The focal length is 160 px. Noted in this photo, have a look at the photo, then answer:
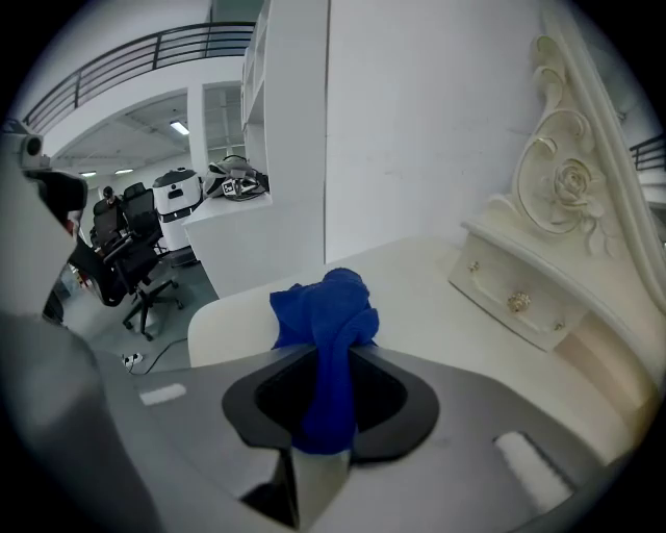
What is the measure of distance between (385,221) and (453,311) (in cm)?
36.1

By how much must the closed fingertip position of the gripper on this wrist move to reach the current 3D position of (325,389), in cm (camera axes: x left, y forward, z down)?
(-0.1, -1.4, 3.3)

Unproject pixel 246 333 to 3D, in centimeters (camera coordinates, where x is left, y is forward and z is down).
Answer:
(8.3, 13.2, 6.4)

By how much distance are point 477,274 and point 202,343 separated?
0.306m

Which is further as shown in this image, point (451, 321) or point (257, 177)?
point (257, 177)

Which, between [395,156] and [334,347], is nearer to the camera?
[334,347]

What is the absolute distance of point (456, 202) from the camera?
0.891 feet

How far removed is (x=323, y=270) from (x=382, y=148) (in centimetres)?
41.0

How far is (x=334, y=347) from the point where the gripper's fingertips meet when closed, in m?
0.012

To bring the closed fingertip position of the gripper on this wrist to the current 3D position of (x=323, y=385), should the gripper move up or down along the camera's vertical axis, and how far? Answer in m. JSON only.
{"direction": "down", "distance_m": 0.029}

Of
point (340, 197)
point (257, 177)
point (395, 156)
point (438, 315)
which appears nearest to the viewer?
point (438, 315)

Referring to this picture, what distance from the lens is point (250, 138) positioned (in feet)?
2.783

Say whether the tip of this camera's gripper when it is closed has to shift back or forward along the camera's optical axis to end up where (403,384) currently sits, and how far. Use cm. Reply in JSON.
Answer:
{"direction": "back", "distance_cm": 5.2}

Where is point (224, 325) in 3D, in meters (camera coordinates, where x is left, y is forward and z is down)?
(0.112, 0.137, 0.060)

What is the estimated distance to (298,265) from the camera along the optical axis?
0.811 meters

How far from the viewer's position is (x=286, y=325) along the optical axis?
127 millimetres

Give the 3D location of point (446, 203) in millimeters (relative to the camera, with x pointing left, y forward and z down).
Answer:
(-250, 290, -140)

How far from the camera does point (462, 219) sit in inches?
10.65

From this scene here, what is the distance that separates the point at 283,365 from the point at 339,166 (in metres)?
0.659

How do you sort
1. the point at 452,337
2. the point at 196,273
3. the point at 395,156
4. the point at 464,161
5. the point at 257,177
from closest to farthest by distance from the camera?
the point at 452,337 → the point at 464,161 → the point at 395,156 → the point at 257,177 → the point at 196,273

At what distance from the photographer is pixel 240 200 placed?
2.232 feet

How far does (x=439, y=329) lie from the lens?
0.449ft

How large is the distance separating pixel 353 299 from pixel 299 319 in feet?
0.153

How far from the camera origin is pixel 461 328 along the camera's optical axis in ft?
0.441

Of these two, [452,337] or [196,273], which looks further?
[196,273]

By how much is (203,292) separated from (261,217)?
1139 mm

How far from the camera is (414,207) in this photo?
362mm
